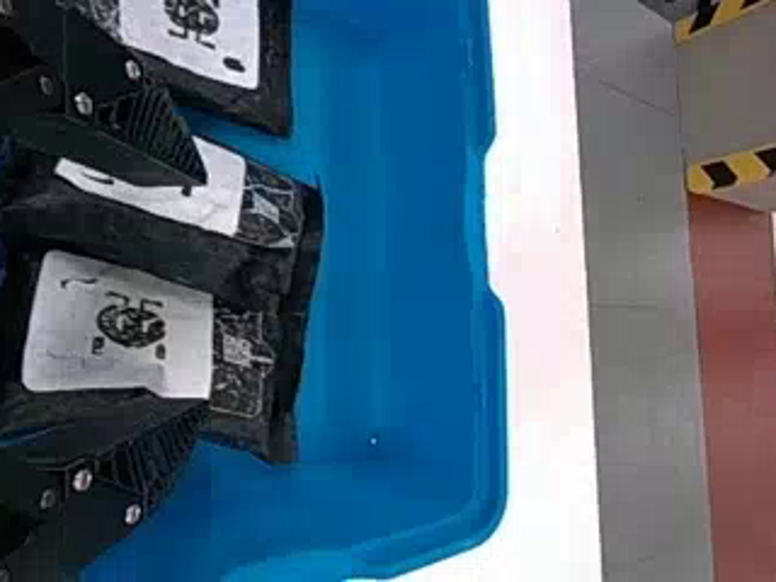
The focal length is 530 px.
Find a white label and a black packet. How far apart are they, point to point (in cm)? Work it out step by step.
White label: pixel (120, 323), depth ≈ 19.8 cm
Black packet: pixel (30, 204), depth ≈ 17.9 cm
Difference across the image ≈ 4.7 cm
Depth difference = 19.8 - 17.9 = 1.9 cm
Straight-line distance = sqrt(difference across the image^2 + depth difference^2) = sqrt(4.7^2 + 1.9^2) = 5.1 cm
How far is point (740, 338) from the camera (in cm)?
225.8
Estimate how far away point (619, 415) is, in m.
1.70
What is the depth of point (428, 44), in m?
0.30
